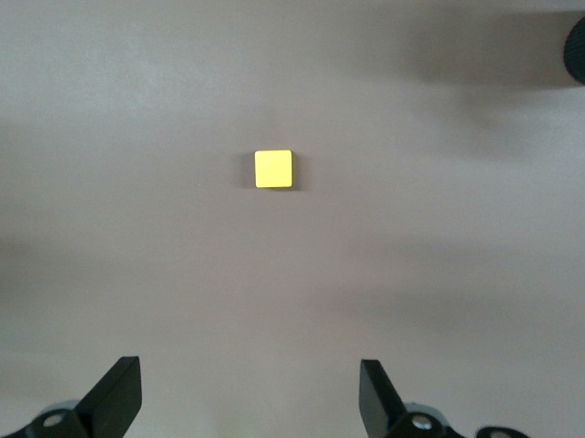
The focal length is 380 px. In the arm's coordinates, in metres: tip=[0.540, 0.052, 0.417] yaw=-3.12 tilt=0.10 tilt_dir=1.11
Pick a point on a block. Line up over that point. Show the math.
Block: pixel (274, 169)
Spot straight below the gripper: (281, 215)
Offset right in the picture ≈ -0.006 m
Offset up in the picture ≈ 0.073 m
Picture right, in the arm's axes = (cos(yaw), sin(yaw)) = (cos(-3.12), sin(-3.12)) = (-1.000, -0.022)
Picture up, in the arm's axes = (-sin(yaw), cos(yaw)) = (0.022, -1.000)
Move = offset right · picture right + offset up · picture up = -0.006 · (-1.000, -0.022) + 0.073 · (0.022, -1.000) = (0.008, -0.073) m
Goal = tip + move = (0.540, 0.052) + (0.008, -0.073) = (0.548, -0.021) m
Length of the move = √(0.008² + (-0.073)²) = 0.073 m
Lined up before moving (within 0.02 m)? 0.073 ≥ 0.02, so no
